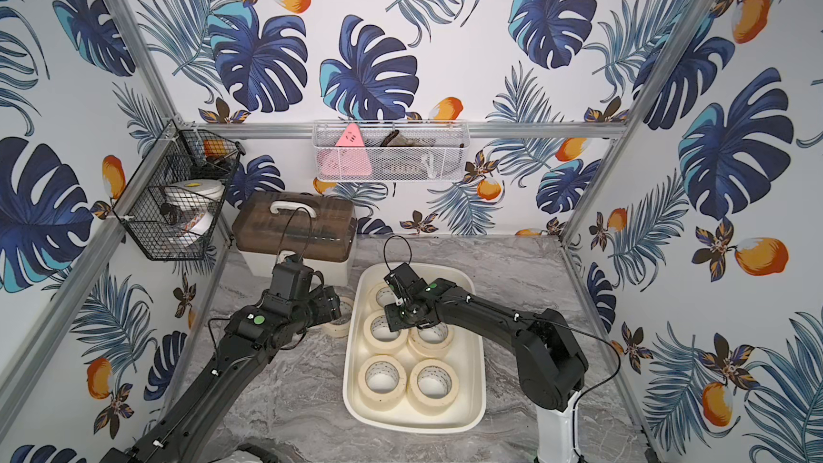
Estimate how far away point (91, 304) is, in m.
0.69
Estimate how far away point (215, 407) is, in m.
0.45
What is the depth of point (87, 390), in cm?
67.3
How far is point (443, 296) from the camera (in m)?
0.67
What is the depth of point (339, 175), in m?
0.93
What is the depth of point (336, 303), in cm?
70.6
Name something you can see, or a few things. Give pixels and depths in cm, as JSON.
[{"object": "pink triangular item", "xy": [349, 159], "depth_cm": 88.6}, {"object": "white item in basket", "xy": [198, 200], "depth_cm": 81.9}, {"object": "black wire basket", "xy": [173, 211], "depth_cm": 95.8}]
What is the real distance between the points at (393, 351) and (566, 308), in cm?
54.2
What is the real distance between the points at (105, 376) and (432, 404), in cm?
68.7
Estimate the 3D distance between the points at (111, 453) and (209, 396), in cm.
11.1
